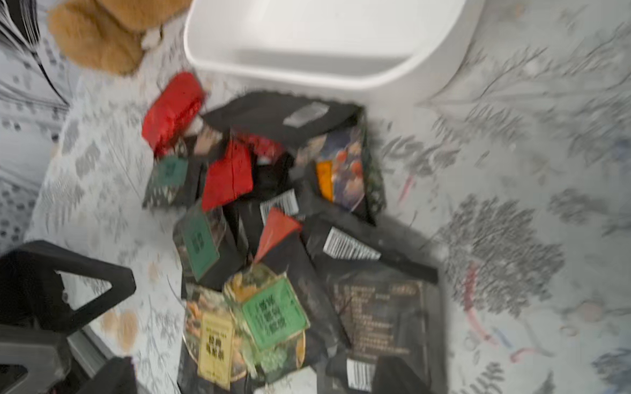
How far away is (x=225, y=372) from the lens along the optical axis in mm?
294

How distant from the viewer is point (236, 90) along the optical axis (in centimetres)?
36.2

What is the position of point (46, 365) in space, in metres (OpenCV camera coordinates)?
(-0.117, 0.069, 0.144)

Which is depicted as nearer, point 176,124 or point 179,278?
point 179,278

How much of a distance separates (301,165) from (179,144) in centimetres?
18.8

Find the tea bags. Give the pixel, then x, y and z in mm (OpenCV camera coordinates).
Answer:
(267, 312), at (-38, 80, 275)

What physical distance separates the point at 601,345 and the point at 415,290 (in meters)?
0.082

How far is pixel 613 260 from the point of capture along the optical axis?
0.205 meters

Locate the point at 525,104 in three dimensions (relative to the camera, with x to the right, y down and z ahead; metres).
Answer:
(0.121, -0.052, 0.235)

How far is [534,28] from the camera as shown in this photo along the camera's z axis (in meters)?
0.240

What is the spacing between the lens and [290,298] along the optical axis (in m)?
0.267

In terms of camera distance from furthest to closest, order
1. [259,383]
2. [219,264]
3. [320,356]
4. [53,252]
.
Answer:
[219,264] → [259,383] → [320,356] → [53,252]

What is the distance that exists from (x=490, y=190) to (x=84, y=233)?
0.481 metres

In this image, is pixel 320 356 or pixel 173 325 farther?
pixel 173 325

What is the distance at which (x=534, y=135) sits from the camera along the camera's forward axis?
230mm

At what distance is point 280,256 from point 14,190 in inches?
24.37

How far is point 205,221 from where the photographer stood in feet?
1.069

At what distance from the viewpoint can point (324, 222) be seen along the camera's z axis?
0.263 m
